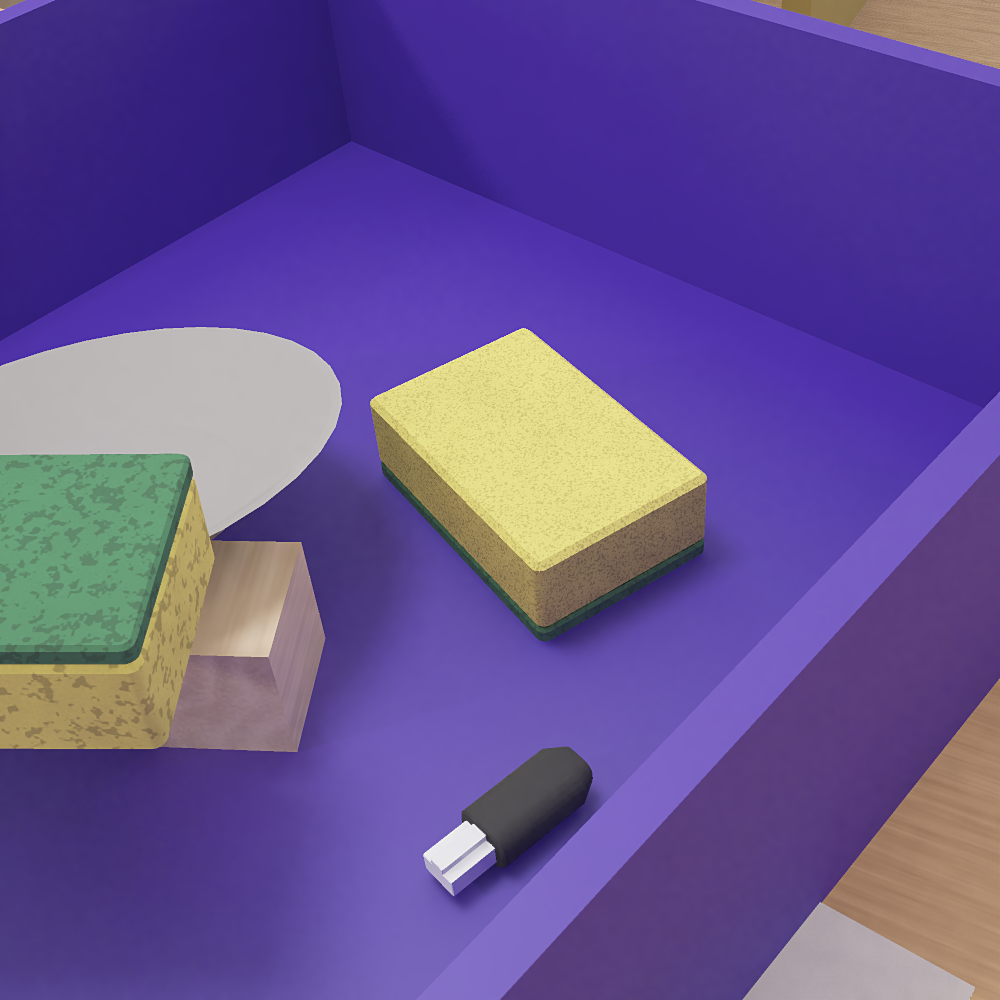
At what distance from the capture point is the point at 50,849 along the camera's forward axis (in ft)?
1.22

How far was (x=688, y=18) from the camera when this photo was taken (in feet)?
1.53

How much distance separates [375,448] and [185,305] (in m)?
0.13

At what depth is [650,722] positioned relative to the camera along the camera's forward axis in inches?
15.25

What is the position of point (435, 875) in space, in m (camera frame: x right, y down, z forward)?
(-0.017, 0.098, 0.351)

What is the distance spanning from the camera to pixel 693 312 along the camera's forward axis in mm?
528

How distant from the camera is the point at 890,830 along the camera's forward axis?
0.36 m

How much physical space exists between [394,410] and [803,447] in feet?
0.47

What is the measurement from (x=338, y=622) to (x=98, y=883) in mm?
106

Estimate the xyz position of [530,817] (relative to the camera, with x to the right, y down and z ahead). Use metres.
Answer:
(0.008, 0.083, 0.352)

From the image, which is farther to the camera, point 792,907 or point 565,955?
point 792,907

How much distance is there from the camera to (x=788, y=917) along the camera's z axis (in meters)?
0.33

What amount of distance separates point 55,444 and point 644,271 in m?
0.24

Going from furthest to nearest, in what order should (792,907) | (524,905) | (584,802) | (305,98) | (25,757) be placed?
(305,98) > (25,757) > (584,802) > (792,907) > (524,905)

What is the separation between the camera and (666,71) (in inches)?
19.21

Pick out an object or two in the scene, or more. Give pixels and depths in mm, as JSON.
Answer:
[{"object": "block", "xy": [251, 652], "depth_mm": 361}]

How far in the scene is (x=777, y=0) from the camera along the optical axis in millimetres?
2463

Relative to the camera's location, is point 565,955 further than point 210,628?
No
